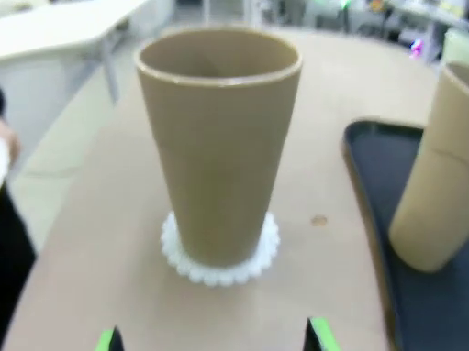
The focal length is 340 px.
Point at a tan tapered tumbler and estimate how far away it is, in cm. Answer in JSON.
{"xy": [217, 149], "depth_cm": 15.6}
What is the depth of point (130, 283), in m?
0.253
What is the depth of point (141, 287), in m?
0.250
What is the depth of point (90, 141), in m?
1.793
